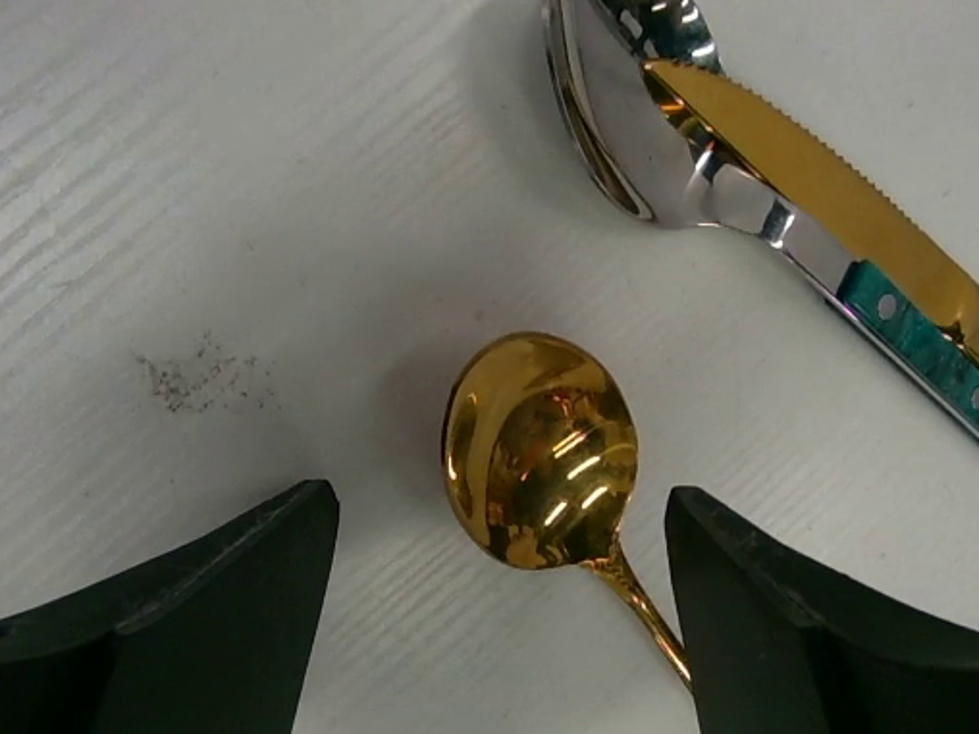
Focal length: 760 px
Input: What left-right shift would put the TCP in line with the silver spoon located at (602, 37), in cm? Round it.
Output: Measured sideways from the fingers, the position of the silver spoon located at (602, 37) is 2 centimeters to the right.
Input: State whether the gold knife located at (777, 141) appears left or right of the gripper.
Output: With respect to the fingers, the gold knife located at (777, 141) is located on the right.
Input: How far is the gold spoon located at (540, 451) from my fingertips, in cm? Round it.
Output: Measured at the fingertips, my distance to the gold spoon located at (540, 451) is 2 centimeters.
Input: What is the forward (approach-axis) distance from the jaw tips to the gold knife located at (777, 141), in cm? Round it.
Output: In the gripper's forward direction, the gap from the tips to the gold knife located at (777, 141) measures 7 centimeters.
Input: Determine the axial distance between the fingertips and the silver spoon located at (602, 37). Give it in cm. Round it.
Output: Ignoring sideways offset, the silver spoon located at (602, 37) is ahead of the fingertips along the gripper's axis by 5 centimeters.
